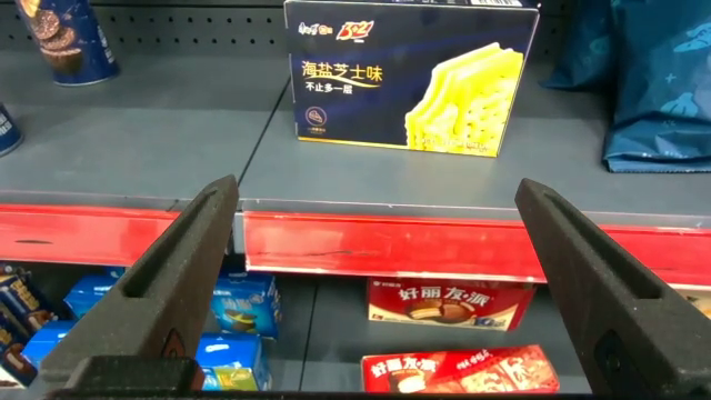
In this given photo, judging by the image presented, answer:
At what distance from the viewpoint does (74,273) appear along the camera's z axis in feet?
2.02

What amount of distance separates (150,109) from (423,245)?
0.30 meters

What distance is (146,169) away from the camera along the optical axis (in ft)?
0.91

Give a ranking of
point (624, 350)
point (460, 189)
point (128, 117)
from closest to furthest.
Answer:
point (624, 350)
point (460, 189)
point (128, 117)

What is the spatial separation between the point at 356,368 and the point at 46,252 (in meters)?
0.44

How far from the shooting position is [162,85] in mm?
408

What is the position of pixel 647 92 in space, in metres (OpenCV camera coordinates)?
(0.231, -0.083, 0.285)

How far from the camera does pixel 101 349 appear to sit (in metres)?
0.06

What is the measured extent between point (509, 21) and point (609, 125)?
0.17 meters

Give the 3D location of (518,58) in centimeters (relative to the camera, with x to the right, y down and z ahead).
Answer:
(12.9, -11.0, 28.5)

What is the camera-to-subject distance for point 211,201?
0.351 ft

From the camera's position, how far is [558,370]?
569 mm

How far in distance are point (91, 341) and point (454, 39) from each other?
28.7 centimetres

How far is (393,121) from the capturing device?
1.015 feet

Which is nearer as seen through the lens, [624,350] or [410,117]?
[624,350]

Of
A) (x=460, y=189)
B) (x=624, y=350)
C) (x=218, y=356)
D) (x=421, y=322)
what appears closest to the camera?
(x=624, y=350)

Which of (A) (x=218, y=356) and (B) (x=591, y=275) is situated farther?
(A) (x=218, y=356)

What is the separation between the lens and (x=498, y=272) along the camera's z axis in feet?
0.82

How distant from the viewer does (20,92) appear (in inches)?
14.93

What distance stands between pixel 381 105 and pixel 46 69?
0.42m

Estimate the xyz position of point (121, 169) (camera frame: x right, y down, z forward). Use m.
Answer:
(-0.177, -0.022, 0.275)

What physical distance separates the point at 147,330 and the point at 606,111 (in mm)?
455

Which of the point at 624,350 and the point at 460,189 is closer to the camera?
the point at 624,350
